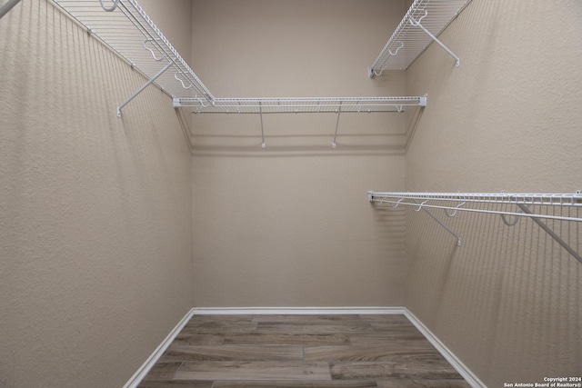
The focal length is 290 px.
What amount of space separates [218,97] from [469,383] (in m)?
2.41

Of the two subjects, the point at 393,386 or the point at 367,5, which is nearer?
the point at 393,386

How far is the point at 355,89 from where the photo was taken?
227cm

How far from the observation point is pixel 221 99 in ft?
6.36

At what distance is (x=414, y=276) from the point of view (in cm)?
212

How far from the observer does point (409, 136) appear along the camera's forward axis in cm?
220

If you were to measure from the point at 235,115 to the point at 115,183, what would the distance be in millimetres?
1184

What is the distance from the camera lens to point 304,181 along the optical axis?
7.43 ft

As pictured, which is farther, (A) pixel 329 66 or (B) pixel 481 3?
(A) pixel 329 66

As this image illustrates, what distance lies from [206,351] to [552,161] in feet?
6.36

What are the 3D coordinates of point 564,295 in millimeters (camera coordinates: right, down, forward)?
(951, 354, 1002)

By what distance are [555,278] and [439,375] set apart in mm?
836

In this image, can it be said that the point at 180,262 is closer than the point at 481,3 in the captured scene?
No

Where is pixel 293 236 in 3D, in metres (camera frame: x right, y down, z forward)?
(0.02, 0.34, 2.27)

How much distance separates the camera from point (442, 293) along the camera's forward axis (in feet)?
5.71

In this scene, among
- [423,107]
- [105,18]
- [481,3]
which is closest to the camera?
[105,18]

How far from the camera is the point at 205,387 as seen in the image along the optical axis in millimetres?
1442

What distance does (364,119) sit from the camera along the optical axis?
2277 mm

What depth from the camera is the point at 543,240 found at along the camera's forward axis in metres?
1.08

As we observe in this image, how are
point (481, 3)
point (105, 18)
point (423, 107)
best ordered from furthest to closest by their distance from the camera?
1. point (423, 107)
2. point (481, 3)
3. point (105, 18)

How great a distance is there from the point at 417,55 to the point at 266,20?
118 centimetres

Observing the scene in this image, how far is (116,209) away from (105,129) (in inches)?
13.9

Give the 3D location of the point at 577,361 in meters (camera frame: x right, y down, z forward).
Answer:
(0.96, 0.56, 0.96)
